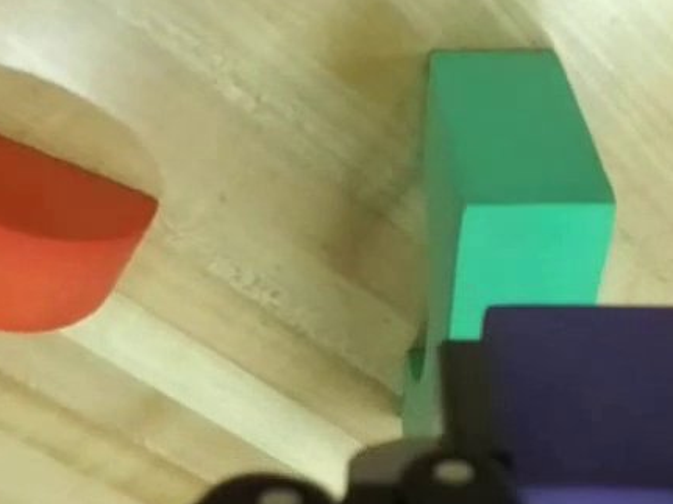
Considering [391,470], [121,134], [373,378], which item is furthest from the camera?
[373,378]

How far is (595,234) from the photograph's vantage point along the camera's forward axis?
0.875 feet

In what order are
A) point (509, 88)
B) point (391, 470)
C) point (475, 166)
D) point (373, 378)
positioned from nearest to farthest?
point (391, 470), point (475, 166), point (509, 88), point (373, 378)

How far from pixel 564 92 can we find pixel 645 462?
0.177 m

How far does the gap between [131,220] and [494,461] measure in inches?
8.86

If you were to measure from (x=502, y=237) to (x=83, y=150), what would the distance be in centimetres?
13.7

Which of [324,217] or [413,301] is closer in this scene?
[324,217]

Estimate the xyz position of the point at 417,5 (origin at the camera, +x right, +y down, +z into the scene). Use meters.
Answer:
(0.023, -0.067, 0.314)

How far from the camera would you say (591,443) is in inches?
5.71

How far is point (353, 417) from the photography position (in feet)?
1.358

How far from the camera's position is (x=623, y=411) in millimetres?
151

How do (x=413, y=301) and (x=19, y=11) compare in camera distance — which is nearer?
(x=19, y=11)

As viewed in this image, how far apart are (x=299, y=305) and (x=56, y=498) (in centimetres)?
13.0

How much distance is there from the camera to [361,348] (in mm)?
393

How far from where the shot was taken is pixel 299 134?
339 millimetres

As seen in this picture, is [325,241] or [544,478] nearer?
[544,478]

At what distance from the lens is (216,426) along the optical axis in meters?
0.414

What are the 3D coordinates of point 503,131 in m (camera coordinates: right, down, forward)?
(0.042, -0.030, 0.287)

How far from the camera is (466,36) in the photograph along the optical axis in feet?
1.052

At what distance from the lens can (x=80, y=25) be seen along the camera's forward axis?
316mm

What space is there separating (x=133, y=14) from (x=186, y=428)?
161mm

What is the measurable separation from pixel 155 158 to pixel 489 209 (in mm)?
121

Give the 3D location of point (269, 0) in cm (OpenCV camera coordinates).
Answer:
(-1.8, -6.7, 31.3)
